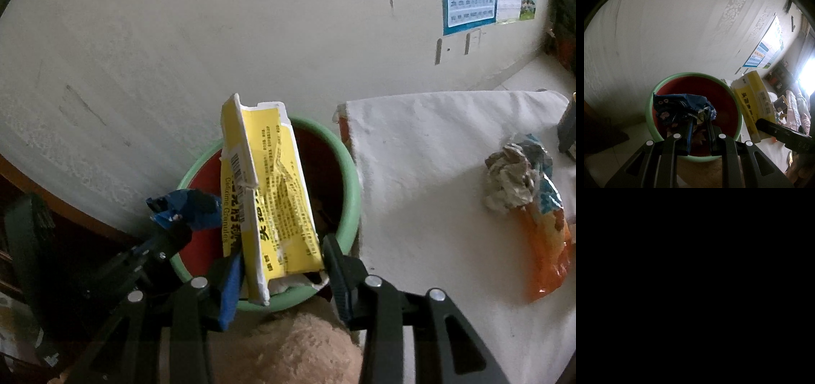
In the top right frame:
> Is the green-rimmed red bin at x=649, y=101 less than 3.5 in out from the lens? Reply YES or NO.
NO.
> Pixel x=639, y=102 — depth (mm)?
I'd estimate 381 mm.
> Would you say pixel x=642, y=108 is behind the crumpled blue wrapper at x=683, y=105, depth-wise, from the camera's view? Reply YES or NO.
YES.
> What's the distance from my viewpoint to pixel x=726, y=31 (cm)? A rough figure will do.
29 cm from the camera.
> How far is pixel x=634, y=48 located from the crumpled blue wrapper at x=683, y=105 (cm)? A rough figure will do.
24 cm
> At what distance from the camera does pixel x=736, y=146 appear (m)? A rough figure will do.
Its depth is about 0.07 m.
